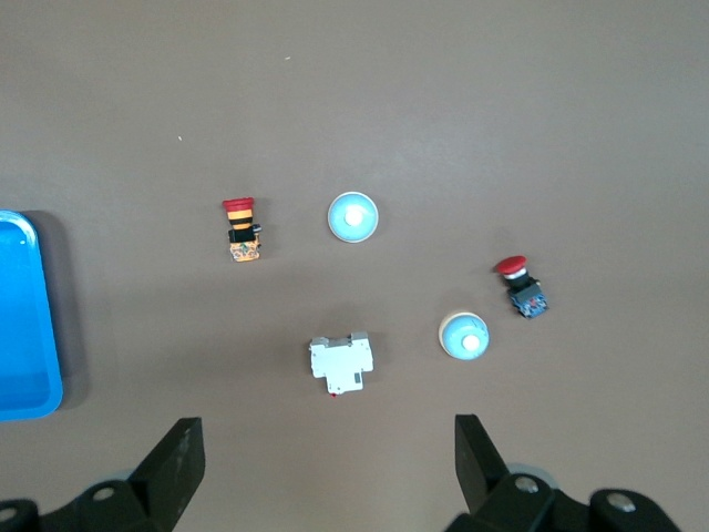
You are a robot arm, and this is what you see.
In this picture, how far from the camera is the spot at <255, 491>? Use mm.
600 mm

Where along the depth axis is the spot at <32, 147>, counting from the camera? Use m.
0.524 m

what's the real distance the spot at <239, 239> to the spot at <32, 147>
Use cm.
28.2 cm

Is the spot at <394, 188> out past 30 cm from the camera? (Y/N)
Y

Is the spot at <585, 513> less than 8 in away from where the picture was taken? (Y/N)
Y

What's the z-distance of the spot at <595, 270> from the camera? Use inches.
22.5 in

